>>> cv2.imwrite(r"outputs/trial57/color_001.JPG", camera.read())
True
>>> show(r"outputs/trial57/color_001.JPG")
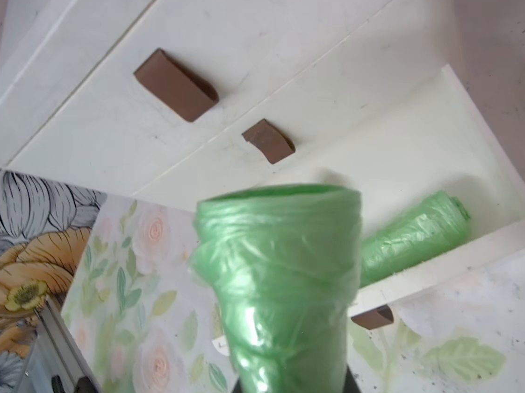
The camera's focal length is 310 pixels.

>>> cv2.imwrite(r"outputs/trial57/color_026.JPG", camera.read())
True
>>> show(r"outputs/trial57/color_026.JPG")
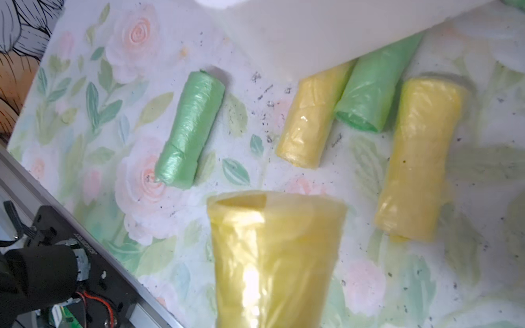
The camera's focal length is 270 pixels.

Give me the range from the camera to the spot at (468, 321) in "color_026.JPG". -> 17.3 cm
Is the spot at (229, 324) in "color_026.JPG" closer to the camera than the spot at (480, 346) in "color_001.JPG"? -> Yes
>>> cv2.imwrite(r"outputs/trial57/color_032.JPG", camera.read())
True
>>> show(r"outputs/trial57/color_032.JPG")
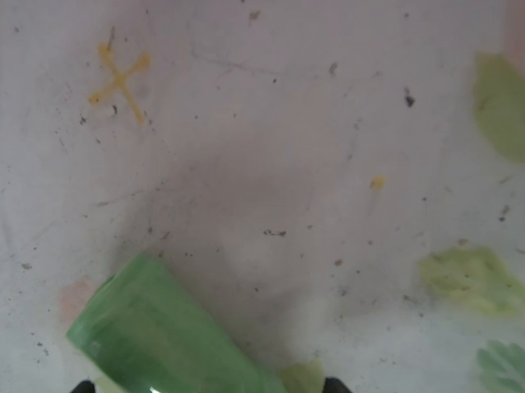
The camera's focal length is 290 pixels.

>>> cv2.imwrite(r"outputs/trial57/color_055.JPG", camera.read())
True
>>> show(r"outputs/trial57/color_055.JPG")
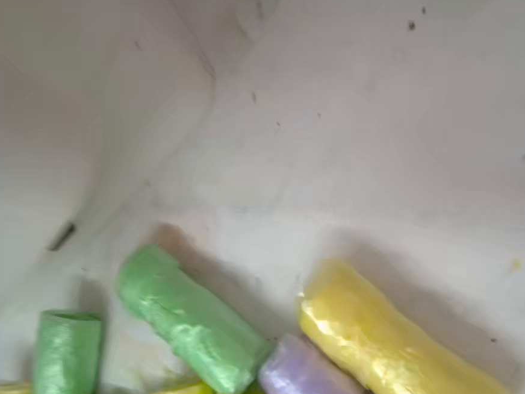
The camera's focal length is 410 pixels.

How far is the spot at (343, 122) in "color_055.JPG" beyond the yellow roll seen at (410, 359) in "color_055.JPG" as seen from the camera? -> 7.0 cm
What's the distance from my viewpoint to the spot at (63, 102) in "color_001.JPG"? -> 16.8 cm
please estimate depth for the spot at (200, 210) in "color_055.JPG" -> 27.2 cm
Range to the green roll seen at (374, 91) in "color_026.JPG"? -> 19.0 cm
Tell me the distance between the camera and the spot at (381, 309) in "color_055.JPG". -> 18.2 cm
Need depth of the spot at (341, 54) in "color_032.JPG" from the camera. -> 10.4 cm
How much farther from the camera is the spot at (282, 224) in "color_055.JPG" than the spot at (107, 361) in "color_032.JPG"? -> 16.7 cm
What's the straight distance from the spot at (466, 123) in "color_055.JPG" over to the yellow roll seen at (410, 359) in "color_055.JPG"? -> 11.5 cm
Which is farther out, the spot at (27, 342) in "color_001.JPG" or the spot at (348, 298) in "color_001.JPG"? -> The spot at (27, 342) in "color_001.JPG"
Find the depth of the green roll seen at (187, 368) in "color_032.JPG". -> 8.2 cm
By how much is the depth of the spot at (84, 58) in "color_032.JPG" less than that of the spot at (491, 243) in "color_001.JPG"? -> 7.0 cm
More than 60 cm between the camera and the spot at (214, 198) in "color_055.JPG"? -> No
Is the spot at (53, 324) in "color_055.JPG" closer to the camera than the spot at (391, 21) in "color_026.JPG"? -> No
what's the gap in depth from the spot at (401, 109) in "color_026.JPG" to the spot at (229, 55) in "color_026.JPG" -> 9.6 cm
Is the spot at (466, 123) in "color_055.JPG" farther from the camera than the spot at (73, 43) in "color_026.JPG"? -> No
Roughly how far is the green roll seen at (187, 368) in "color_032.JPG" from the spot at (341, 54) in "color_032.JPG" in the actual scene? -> 10.4 cm
